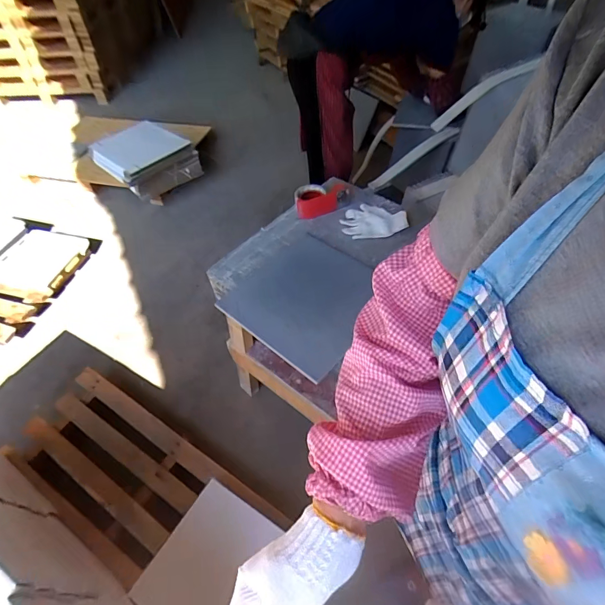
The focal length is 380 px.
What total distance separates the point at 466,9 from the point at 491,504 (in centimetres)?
205.9

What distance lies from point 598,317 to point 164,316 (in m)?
1.721

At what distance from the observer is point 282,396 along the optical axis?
114.7 cm

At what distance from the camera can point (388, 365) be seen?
335mm

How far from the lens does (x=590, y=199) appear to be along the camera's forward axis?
177 mm

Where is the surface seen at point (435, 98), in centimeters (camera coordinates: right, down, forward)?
(55.4, -84.7, 159.1)

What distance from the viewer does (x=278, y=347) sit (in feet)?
2.627

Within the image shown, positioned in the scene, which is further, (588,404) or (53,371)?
(53,371)

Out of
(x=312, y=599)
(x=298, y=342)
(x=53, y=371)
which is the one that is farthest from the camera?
(x=53, y=371)

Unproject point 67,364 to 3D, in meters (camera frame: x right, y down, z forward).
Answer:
(-1.061, 0.281, 1.728)

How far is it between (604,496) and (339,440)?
0.581 ft

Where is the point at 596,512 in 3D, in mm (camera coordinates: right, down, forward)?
(129, 92, 168)

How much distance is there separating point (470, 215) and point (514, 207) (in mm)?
49

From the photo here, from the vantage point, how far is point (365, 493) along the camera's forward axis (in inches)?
11.86

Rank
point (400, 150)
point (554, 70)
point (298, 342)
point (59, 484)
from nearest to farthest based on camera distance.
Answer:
point (554, 70) < point (298, 342) < point (59, 484) < point (400, 150)

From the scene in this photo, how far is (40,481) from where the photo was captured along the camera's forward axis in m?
1.201

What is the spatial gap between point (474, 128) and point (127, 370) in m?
1.627

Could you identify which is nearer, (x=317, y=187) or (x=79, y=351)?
(x=317, y=187)

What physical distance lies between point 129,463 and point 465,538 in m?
1.137

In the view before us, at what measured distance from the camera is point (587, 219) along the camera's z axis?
0.578 feet

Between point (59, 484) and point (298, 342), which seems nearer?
point (298, 342)

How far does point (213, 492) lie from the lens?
3.574ft

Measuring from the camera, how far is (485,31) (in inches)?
71.26
